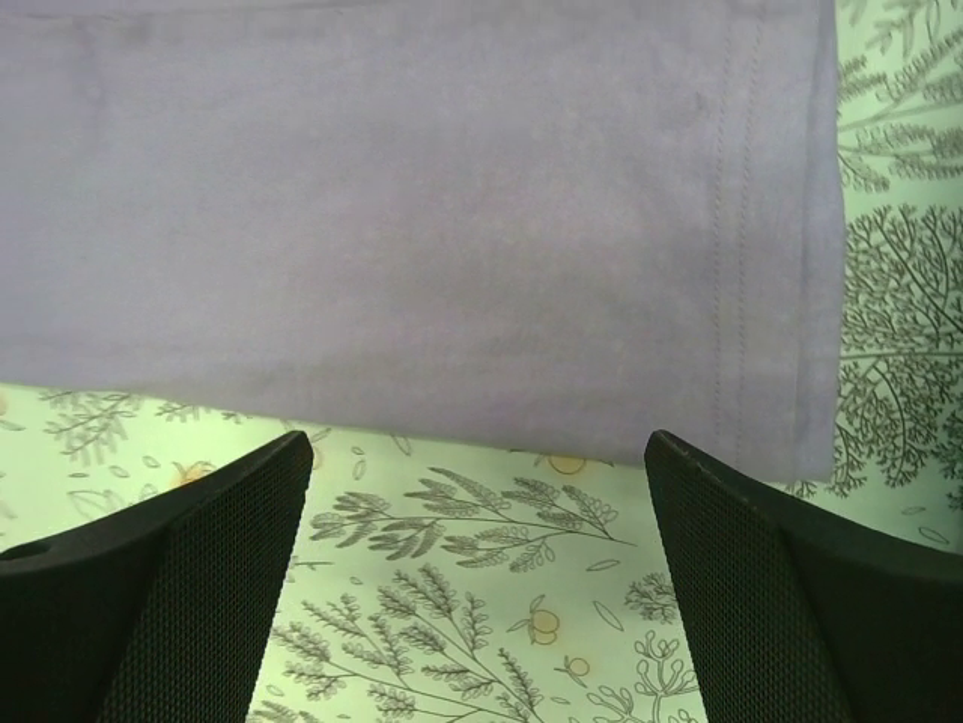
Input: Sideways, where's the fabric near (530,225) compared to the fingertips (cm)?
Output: Right 1.5cm
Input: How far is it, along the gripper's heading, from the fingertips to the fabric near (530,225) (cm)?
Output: 6.4cm
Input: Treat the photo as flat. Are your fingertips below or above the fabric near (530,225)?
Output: Below
